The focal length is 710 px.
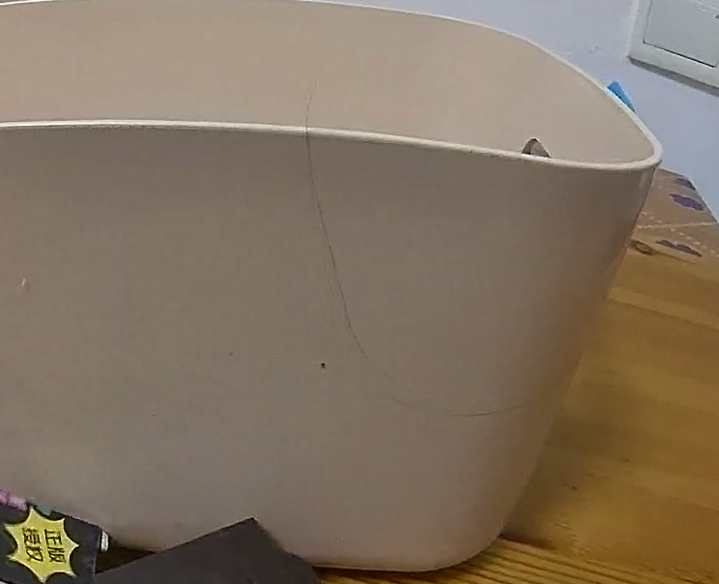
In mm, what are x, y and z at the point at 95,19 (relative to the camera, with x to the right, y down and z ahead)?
(-111, -126, 290)

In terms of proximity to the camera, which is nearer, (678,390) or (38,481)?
(38,481)

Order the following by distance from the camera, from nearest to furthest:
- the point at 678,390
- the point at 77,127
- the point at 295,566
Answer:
the point at 77,127 → the point at 295,566 → the point at 678,390

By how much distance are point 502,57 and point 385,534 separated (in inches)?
7.64

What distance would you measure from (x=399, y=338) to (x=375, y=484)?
0.123ft

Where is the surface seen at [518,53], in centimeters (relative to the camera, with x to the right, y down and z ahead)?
(6.1, -9.3, 26.2)

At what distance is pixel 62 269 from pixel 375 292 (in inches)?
2.11

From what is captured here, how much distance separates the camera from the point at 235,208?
4.42 inches

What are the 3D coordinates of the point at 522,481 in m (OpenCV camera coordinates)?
(0.040, 0.044, 0.167)

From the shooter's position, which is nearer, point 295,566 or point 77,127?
point 77,127

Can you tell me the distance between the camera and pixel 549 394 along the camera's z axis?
0.15 metres

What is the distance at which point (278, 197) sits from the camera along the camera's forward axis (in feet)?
0.37

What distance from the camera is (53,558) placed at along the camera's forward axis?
0.14 meters

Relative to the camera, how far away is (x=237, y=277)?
0.391 feet

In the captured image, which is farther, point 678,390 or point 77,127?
point 678,390

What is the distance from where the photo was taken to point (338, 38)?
29.7cm

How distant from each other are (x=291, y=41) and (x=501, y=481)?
21.4 centimetres

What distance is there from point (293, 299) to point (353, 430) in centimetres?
3.2

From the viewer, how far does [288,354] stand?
12.8cm

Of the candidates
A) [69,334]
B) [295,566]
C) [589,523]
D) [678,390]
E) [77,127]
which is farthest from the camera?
[678,390]

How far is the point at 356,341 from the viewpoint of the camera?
5.00 inches

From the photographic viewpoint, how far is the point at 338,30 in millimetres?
296

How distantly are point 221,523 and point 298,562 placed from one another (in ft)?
0.07
